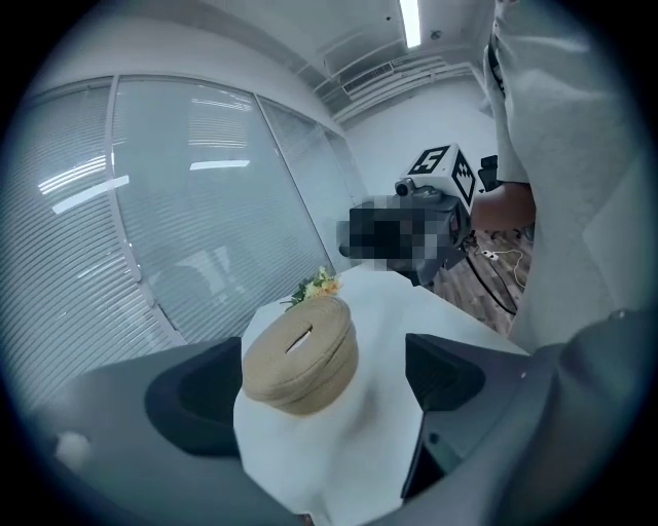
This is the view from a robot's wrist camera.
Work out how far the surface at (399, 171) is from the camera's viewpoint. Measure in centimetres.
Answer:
~248.2 centimeters
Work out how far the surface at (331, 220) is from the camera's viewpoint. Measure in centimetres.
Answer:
~143.4 centimeters
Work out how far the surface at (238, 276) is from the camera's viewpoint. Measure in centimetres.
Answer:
~66.2 centimeters
